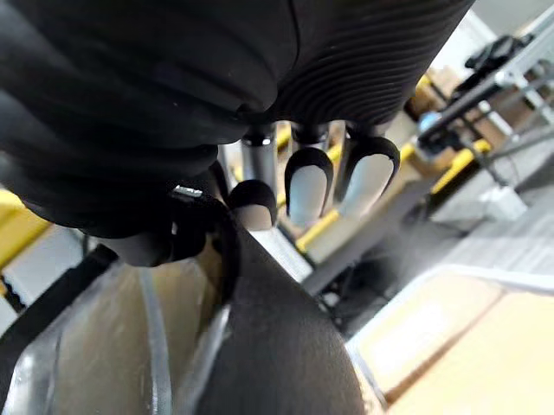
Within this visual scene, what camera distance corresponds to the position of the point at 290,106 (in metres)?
0.082

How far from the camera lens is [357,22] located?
52 mm

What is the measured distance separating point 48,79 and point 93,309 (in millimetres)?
140

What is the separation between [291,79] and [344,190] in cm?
6.3

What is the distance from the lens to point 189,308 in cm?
8.1

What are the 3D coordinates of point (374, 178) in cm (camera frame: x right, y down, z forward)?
(4.3, -1.7, 11.1)

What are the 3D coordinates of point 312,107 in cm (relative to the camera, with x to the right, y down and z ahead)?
(1.3, -3.5, 8.3)

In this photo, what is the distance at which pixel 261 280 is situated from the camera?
0.071 metres

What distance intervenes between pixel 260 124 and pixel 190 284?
6.7cm

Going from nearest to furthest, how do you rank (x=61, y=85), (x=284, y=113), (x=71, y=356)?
1. (x=61, y=85)
2. (x=284, y=113)
3. (x=71, y=356)

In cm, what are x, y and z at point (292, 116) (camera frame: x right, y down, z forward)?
(0.7, -3.5, 8.9)

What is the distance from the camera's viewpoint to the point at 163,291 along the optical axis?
0.101 metres

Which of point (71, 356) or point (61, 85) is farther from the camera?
point (71, 356)

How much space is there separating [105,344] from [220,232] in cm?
9.4

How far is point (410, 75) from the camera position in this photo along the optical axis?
72mm

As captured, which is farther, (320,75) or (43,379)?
(43,379)

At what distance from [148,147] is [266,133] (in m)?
0.068

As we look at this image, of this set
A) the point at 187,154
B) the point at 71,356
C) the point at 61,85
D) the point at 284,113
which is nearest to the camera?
the point at 61,85

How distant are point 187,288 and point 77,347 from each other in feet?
0.334

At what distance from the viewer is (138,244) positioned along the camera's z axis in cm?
8.5

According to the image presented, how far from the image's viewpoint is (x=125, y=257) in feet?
0.294

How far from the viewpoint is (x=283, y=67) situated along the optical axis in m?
0.058
